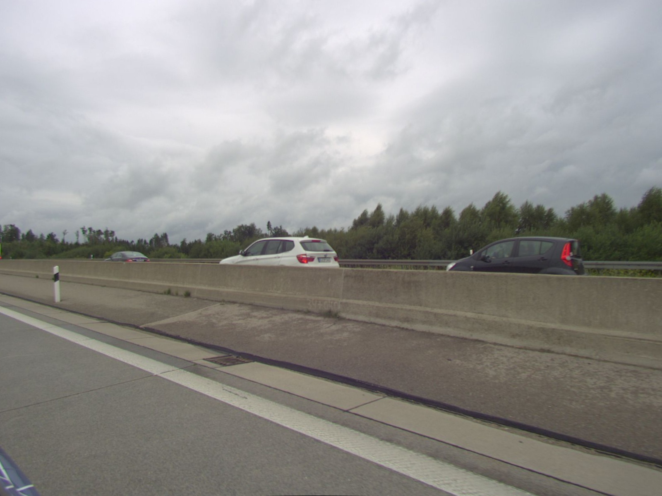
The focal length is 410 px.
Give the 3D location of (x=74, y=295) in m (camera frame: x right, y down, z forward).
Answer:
(-8.87, 1.59, 14.02)

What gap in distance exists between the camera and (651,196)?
1718 inches

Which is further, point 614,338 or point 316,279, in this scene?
point 316,279

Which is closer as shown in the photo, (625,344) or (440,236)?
(625,344)

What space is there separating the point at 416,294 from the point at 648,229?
40.8 m

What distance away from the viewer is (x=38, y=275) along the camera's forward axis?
20.6 metres

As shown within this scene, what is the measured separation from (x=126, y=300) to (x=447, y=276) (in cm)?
954

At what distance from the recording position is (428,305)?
648 cm

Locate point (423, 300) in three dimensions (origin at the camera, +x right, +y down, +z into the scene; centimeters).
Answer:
(146, 80, 656)

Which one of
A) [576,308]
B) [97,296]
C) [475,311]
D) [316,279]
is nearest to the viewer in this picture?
[576,308]

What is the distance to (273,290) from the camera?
8.91 metres

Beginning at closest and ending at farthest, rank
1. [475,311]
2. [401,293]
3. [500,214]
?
[475,311] → [401,293] → [500,214]

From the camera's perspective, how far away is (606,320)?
4862mm

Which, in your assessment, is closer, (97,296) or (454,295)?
(454,295)

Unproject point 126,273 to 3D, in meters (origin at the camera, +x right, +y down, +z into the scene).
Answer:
(-7.01, 0.87, 13.93)

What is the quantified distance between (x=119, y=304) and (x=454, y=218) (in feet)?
175

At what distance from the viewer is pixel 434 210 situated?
2574 inches

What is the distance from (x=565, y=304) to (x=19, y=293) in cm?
1918

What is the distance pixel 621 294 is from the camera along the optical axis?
485 cm

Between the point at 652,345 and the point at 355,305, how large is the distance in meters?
4.15

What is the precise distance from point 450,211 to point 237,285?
175 feet

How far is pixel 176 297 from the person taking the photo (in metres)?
11.4

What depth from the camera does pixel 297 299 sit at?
27.7 feet
